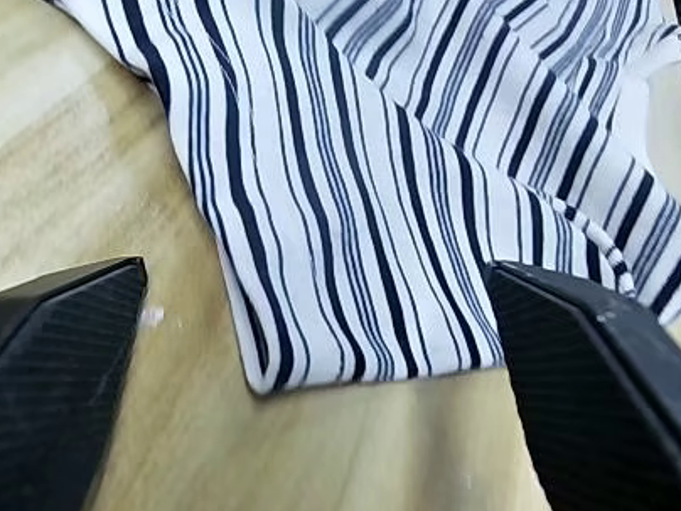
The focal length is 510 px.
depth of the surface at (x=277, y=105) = 12.9 cm
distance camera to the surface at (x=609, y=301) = 7.1 cm
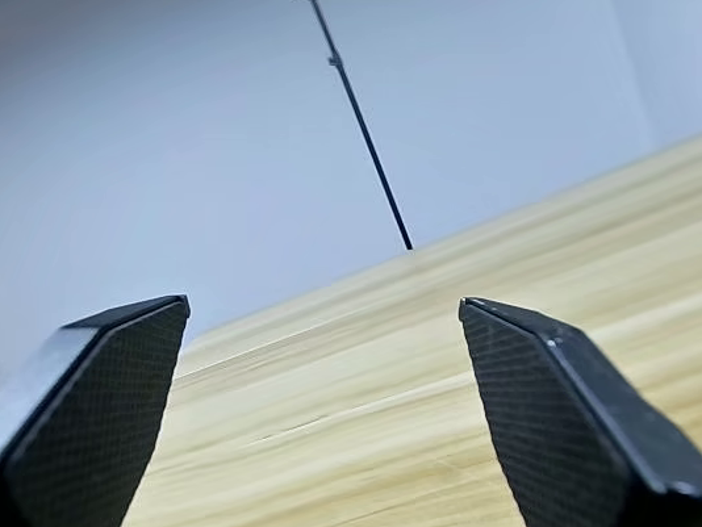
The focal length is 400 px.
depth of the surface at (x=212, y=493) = 28.2 cm
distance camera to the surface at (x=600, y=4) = 143.6 cm
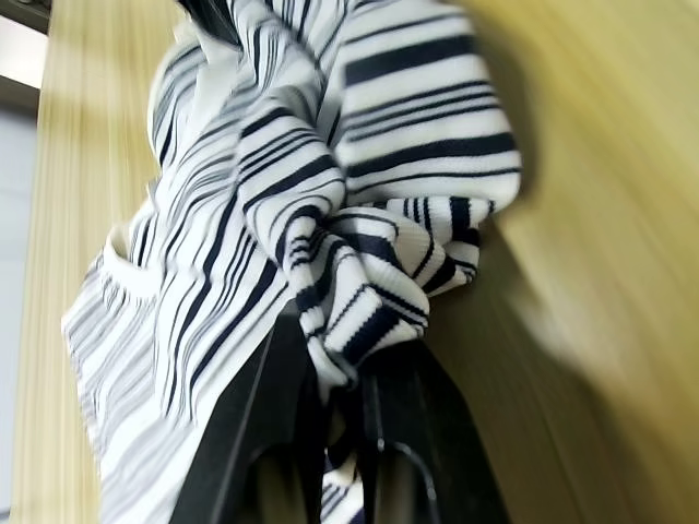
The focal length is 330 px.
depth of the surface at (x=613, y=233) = 7.6 cm
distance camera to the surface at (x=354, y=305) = 6.2 cm
